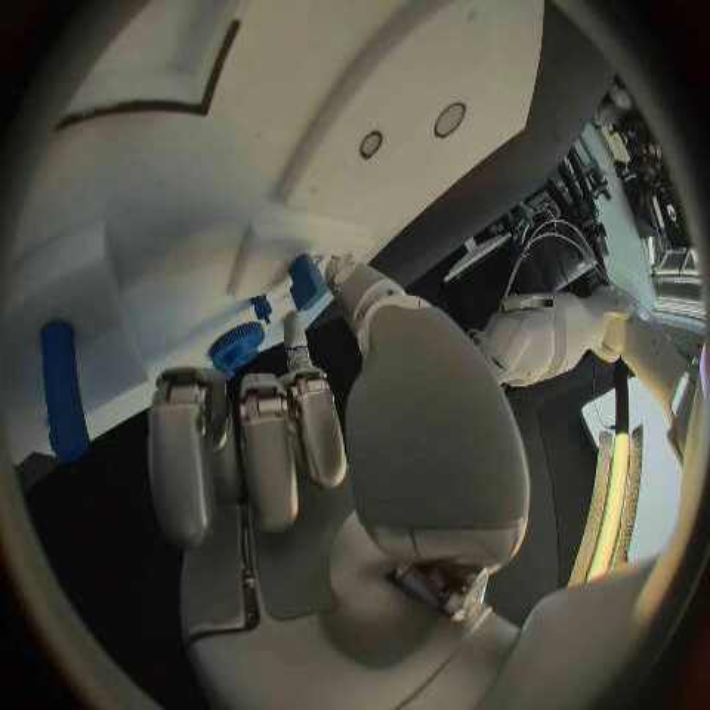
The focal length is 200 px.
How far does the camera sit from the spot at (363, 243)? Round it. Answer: Somewhere near 0.17 metres.
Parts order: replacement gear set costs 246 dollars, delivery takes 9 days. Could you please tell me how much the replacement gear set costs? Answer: The replacement gear set costs 246 dollars.
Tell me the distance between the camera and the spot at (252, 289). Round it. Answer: Estimated at 0.12 metres.
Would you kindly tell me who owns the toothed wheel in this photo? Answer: I'm sorry, but the photo doesn't show who owns it.
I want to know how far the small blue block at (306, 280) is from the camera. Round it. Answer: It's about 0.12 metres away.
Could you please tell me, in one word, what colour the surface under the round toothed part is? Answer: White
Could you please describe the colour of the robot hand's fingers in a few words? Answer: Mostly grey
